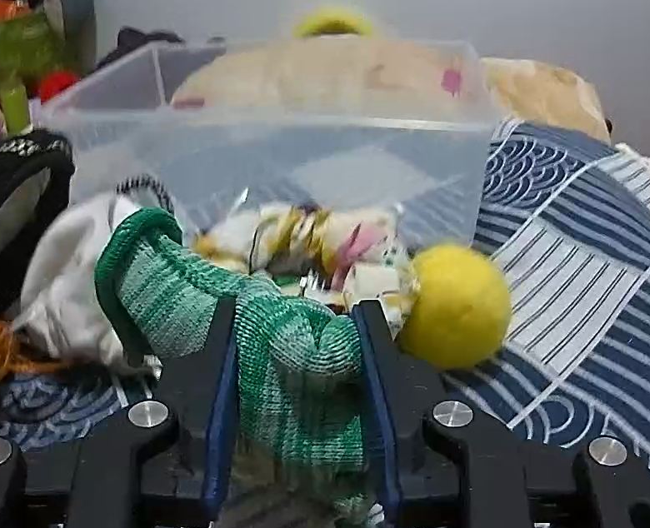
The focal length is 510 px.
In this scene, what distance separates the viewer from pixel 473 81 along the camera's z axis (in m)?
0.294

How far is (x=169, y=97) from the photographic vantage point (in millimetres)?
394

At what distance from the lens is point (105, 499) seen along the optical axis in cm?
6.0

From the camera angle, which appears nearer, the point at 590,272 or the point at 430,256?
the point at 430,256

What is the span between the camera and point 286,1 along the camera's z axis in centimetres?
149.5

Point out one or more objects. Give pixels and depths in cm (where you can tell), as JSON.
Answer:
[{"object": "green knitted glove", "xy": [283, 349], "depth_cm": 10.5}, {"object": "yellow ball", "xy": [454, 307], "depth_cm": 17.8}, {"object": "clear plastic bin", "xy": [308, 157]}, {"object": "floral yellow scrunchie", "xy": [308, 241], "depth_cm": 19.6}]

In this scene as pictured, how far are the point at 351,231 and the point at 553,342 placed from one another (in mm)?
102

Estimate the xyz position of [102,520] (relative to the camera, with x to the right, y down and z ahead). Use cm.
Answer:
(-2.7, 3.4, 5.6)

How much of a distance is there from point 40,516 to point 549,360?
0.192 metres

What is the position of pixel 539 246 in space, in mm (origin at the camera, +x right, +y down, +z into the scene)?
(111, -7, 251)

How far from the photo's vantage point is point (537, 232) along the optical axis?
0.257 m

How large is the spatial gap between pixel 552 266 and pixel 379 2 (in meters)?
1.451

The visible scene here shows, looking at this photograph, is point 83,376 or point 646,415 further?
point 83,376

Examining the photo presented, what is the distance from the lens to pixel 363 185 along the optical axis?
24.6 centimetres

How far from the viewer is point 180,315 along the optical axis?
0.406ft

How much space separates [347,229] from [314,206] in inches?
2.81

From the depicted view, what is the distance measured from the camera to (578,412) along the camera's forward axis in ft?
0.578

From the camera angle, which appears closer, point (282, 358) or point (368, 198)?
point (282, 358)
